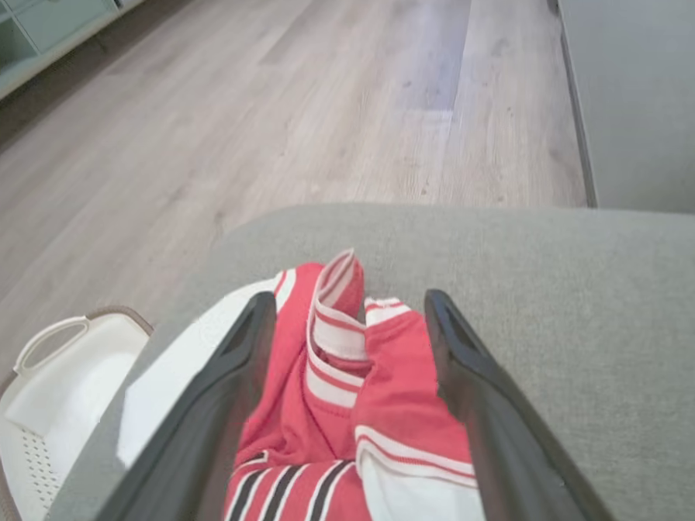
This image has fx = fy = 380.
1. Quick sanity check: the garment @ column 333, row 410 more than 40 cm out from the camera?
no
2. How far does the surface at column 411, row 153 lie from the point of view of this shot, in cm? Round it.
103 cm
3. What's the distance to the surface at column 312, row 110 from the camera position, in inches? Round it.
51 in
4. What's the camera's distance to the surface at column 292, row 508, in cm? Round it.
14 cm
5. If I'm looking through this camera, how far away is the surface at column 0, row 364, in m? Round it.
0.80 m
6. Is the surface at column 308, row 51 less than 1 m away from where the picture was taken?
no
